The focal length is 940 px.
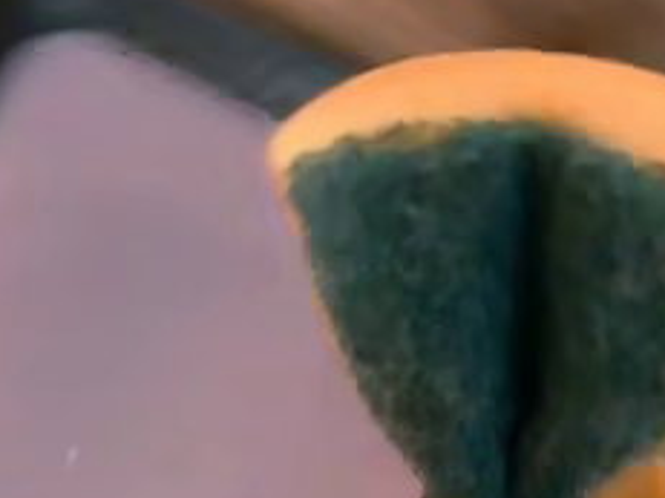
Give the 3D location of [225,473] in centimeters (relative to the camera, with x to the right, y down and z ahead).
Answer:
(-2.6, 5.8, 25.6)

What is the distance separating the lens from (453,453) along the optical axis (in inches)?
3.25

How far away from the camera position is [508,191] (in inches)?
3.31

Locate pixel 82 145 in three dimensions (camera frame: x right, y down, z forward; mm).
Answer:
(-66, -28, 268)

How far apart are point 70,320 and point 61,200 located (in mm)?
32

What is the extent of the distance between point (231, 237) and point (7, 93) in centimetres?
7.1

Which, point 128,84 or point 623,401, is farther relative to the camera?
point 128,84

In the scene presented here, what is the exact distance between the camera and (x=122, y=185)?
26.7 centimetres

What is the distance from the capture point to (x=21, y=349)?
259 millimetres

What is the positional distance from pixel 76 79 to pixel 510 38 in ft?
0.416

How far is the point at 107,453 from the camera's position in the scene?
256mm

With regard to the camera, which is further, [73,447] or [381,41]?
[381,41]

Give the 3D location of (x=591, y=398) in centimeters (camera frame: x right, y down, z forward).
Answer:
(2.4, 1.4, 8.4)

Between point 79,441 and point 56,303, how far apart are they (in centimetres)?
3.6

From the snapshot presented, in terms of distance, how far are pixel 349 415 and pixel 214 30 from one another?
0.355ft

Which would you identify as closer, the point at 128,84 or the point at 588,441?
the point at 588,441

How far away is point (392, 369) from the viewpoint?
0.280 ft

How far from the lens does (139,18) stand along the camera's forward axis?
257mm

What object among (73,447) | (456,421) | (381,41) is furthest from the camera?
(381,41)

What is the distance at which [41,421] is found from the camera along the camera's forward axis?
10.09 inches

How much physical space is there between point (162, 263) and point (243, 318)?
0.026 m

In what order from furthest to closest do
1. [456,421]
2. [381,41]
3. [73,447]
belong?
[381,41] → [73,447] → [456,421]

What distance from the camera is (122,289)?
0.263 m
